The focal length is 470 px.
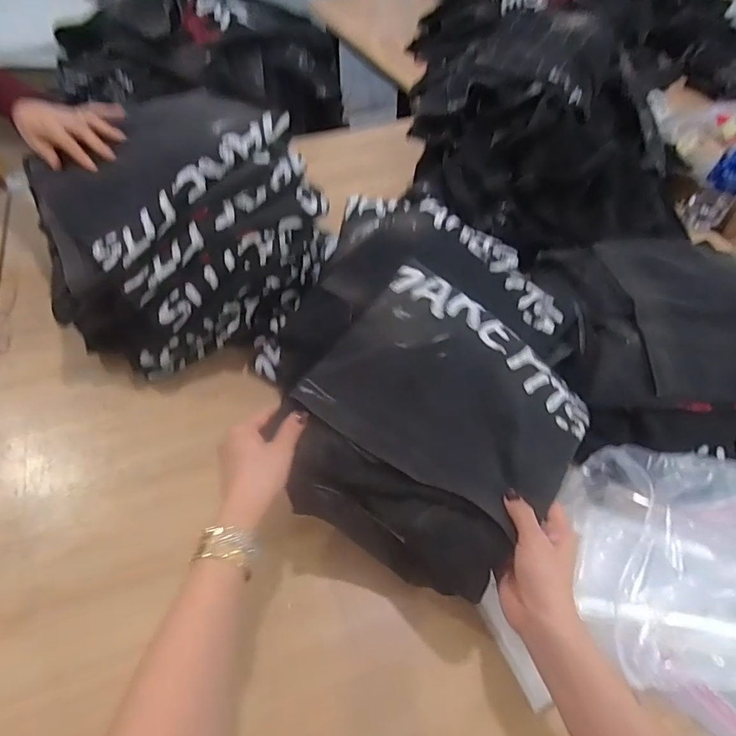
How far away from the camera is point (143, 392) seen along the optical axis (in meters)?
0.65

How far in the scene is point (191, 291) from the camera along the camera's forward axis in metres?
0.58

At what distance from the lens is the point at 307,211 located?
587mm

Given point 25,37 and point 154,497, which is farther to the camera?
point 25,37

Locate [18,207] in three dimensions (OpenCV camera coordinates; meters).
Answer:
(-0.633, -0.291, 0.860)

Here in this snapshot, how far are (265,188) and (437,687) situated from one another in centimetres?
57.1

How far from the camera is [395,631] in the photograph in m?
0.47

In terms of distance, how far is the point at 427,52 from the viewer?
1370 mm

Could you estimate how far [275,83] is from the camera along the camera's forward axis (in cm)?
99.1

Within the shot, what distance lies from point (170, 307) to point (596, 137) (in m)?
0.68

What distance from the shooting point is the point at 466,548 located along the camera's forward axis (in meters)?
0.41

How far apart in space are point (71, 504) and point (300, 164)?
48.9 cm

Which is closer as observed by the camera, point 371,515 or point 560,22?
point 371,515

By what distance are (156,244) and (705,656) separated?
0.70 meters

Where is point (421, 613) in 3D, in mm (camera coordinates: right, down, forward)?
(54, 248, 481)

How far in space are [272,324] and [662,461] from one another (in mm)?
485

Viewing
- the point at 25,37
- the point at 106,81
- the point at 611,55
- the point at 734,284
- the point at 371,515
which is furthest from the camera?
the point at 25,37

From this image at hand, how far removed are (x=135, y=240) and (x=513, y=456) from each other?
47.4 centimetres

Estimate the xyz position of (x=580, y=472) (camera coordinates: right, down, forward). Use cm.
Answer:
(24.9, 12.3, 55.8)

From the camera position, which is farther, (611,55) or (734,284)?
(611,55)

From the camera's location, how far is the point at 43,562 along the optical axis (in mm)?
517

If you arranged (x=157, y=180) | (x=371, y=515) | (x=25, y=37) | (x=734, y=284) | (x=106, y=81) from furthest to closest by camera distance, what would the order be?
1. (x=25, y=37)
2. (x=106, y=81)
3. (x=734, y=284)
4. (x=157, y=180)
5. (x=371, y=515)

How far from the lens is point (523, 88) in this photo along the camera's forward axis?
0.73 meters
